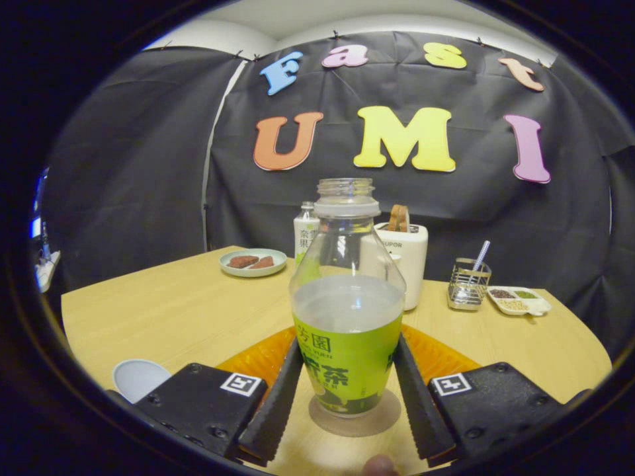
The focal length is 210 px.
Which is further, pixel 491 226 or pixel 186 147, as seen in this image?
pixel 186 147

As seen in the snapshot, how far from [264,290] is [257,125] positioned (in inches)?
30.86

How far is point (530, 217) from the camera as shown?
375 millimetres

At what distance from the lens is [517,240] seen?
40.8cm

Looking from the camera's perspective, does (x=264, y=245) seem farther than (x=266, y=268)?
Yes

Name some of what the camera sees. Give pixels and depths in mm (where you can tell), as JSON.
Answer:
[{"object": "round coaster", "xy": [355, 415]}, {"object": "bottle", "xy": [346, 311], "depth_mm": 93}]

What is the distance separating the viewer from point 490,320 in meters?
0.285

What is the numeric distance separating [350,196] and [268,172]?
0.746 metres

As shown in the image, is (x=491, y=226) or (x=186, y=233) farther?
(x=186, y=233)

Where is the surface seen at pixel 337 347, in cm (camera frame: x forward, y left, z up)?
(9.4, -0.8, -6.3)

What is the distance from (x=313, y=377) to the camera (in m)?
0.113

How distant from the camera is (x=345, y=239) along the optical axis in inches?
4.12

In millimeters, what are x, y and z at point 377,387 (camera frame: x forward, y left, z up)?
(107, -36, -120)

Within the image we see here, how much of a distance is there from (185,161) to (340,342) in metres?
1.100

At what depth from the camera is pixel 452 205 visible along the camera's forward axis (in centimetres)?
49.8

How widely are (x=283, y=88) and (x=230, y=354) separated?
3.512ft

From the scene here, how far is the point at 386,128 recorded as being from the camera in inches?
22.02

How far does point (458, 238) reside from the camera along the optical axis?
503 millimetres
